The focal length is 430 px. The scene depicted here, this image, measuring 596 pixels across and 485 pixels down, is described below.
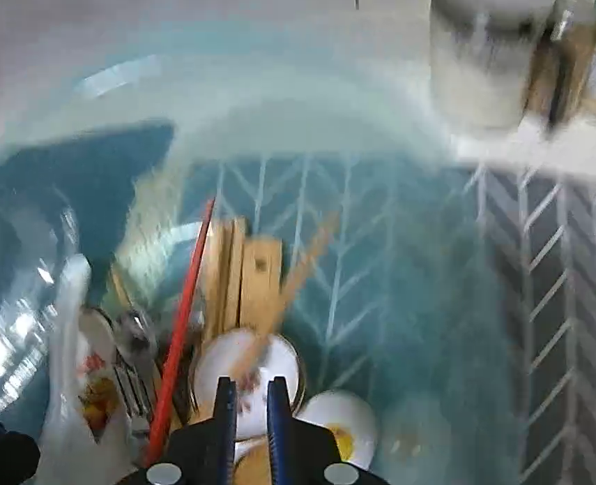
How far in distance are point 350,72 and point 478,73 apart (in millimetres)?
118

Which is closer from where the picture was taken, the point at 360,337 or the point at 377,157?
the point at 360,337

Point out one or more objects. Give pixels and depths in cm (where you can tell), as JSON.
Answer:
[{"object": "flowered spoon bowl", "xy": [247, 375]}, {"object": "red chopstick", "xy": [176, 347]}, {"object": "wooden chopstick", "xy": [295, 270], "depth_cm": 24.3}, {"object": "clear blue bowl", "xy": [449, 298]}, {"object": "jar", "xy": [484, 40], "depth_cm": 22.1}]

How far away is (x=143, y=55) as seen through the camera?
1.215 feet

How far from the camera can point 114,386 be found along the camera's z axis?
7.79 inches

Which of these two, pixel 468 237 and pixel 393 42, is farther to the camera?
pixel 393 42

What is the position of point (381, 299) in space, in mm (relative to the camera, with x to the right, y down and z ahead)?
(46, 30, 229)

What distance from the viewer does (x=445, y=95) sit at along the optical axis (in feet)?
0.921

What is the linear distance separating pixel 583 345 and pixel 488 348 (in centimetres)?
6.0

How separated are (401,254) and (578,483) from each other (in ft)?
0.536

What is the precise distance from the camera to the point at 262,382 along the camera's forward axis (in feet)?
0.584

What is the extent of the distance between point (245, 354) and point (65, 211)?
0.668 feet

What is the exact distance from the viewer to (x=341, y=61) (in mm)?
337

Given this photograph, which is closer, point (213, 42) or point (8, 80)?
point (213, 42)

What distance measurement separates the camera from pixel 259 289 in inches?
9.07

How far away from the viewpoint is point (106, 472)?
171 millimetres

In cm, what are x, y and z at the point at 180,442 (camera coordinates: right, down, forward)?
(-2.5, 4.3, 8.3)

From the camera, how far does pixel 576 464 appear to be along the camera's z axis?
16.2 cm
